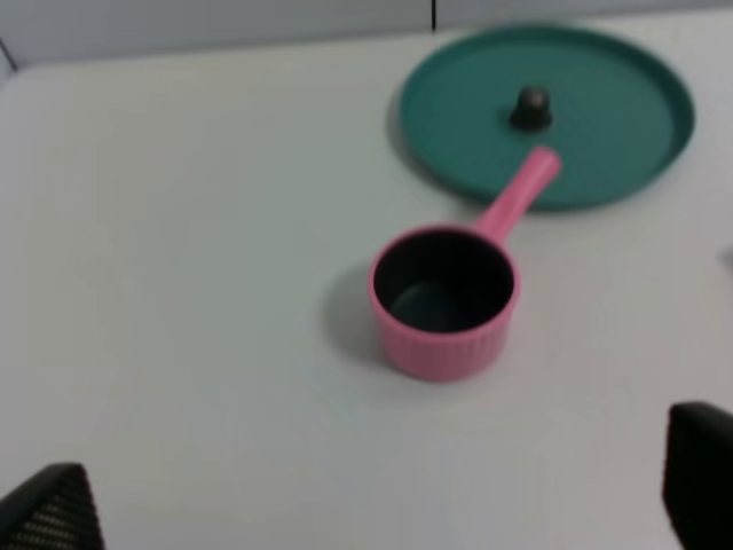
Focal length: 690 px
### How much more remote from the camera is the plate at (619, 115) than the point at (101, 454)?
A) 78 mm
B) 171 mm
B) 171 mm

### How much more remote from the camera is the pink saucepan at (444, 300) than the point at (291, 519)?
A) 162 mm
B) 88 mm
B) 88 mm

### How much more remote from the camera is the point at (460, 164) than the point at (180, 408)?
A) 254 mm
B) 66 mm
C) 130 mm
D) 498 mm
C) 130 mm

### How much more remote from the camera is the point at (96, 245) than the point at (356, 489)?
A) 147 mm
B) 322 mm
A) 147 mm

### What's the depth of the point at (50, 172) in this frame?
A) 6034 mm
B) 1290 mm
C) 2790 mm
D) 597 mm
D) 597 mm

